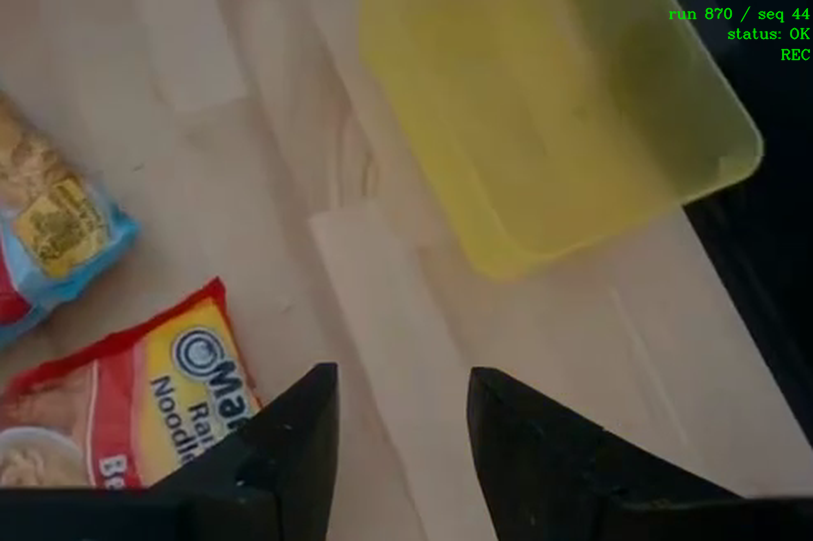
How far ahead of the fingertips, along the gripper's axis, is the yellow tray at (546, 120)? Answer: 220 millimetres
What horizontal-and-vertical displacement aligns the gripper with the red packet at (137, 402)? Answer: 101 millimetres to the left, then 57 millimetres down
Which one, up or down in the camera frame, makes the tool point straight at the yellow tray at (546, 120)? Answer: up
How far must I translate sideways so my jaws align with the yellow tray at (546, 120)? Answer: 93 millimetres to the right
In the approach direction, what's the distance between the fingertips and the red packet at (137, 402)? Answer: 90 millimetres
